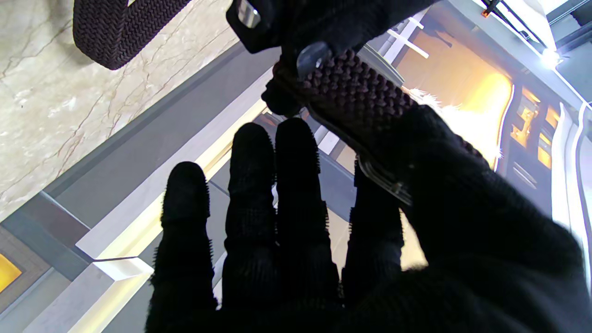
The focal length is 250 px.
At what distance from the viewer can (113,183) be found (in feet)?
1.18

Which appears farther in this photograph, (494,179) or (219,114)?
(219,114)

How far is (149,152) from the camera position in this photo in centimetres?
38.9

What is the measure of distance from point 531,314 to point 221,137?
429 millimetres

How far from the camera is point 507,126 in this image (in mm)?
711

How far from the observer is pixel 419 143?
78mm

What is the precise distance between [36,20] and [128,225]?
24.9 centimetres

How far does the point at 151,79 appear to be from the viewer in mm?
367

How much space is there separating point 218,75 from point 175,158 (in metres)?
0.19

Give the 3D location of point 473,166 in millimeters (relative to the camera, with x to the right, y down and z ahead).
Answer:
(45, 0, 64)

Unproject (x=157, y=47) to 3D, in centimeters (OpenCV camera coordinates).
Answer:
(-18.0, -15.5, 32.6)

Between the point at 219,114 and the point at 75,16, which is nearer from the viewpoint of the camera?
the point at 75,16

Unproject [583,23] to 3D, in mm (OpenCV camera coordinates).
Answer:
(3227, -1600, 2729)

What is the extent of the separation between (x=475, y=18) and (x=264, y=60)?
0.86 metres

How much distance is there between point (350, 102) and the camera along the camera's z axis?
3.85 inches

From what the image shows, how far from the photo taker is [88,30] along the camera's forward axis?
190 mm

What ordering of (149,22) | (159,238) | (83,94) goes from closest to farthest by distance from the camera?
(149,22) < (83,94) < (159,238)

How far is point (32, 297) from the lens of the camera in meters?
0.28

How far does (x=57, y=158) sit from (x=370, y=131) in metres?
0.40

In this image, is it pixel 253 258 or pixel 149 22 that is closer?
pixel 253 258

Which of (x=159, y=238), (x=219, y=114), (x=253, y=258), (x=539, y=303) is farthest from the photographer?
(x=219, y=114)

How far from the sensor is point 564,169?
28.52 inches

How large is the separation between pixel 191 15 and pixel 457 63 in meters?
0.76
